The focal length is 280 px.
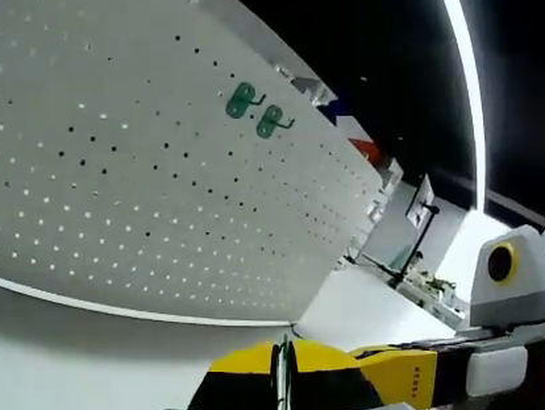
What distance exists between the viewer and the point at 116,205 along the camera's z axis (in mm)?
269

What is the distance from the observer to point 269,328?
0.507 meters

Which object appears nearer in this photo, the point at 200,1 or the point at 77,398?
the point at 77,398

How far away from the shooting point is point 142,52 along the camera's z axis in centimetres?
22.3

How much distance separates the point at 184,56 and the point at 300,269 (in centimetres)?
39.9

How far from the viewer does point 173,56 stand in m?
0.242

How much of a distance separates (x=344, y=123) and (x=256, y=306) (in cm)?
396.6

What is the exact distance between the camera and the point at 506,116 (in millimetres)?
2222

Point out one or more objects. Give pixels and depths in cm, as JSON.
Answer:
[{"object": "pegboard", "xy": [119, 177], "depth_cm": 26.0}]

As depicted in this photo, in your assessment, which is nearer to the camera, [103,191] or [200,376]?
[103,191]

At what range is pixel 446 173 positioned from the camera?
405.8 cm

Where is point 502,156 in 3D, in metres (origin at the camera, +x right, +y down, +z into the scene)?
(3.151, -0.696, 2.830)

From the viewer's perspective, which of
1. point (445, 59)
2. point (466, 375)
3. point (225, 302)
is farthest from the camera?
point (445, 59)

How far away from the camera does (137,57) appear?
222 millimetres

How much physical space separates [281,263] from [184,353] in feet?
0.715

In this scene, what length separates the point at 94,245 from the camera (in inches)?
10.51

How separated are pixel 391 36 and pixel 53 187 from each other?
2.921 m

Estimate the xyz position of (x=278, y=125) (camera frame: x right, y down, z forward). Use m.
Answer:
(0.007, -0.100, 0.344)
